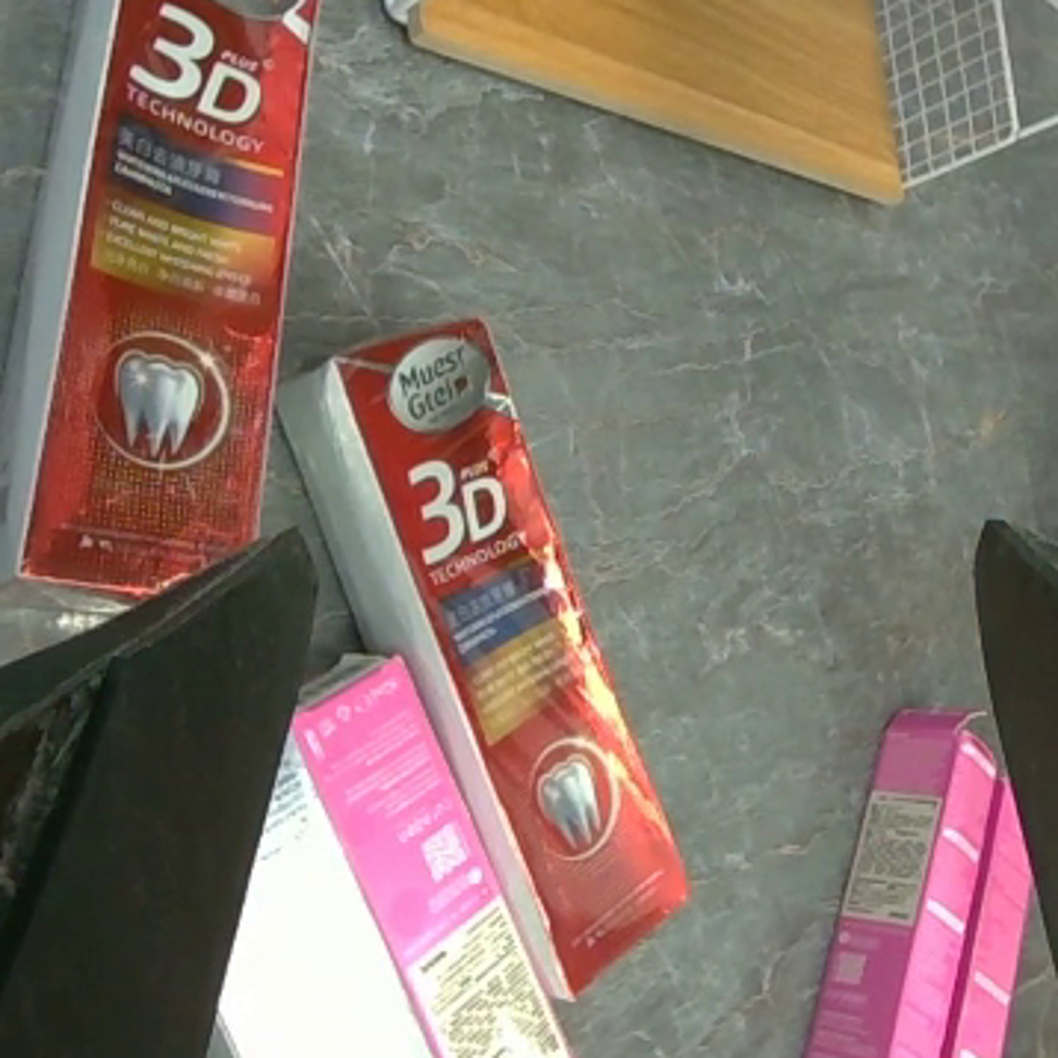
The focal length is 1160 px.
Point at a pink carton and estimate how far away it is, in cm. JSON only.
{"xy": [879, 1032], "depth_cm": 42.9}
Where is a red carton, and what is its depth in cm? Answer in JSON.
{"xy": [122, 477], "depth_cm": 27.2}
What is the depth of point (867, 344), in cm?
56.9
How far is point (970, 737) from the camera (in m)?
0.49
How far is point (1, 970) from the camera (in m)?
0.08
